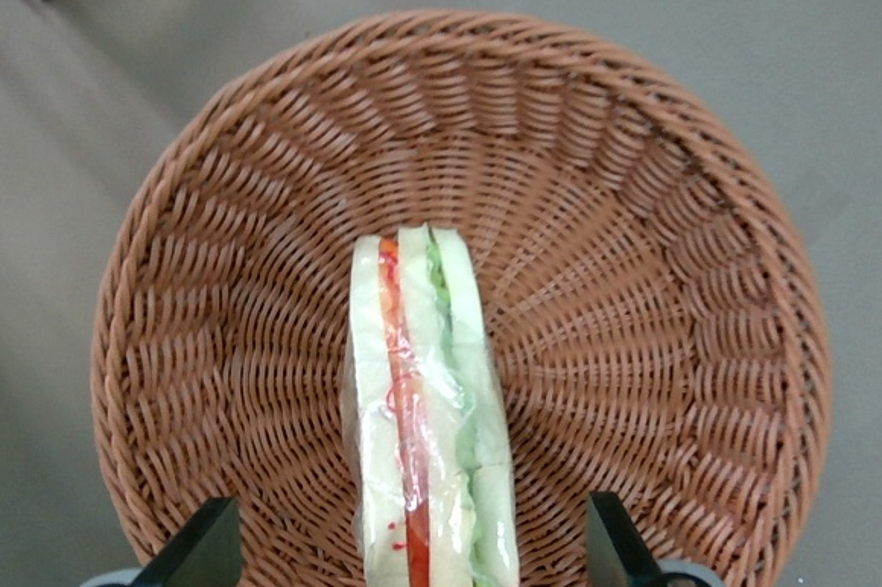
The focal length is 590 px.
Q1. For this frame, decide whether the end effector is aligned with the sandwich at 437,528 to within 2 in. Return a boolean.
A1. true

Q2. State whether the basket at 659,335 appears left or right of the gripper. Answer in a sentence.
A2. For alignment with the basket at 659,335, the direction of travel is right.

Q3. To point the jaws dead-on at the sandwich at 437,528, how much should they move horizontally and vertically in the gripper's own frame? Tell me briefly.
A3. It's 0.7 cm right and 2.0 cm down.

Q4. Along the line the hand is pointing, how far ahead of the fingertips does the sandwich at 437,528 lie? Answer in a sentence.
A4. Counting only the direction the gripper points, the sandwich at 437,528 is ahead of the jaw tips by 0.7 cm.

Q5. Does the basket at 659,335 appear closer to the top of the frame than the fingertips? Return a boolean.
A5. True.

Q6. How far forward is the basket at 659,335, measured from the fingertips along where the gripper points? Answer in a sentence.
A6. Along the gripper's pointing direction, the basket at 659,335 lies ahead of the fingertips by 10.5 cm.

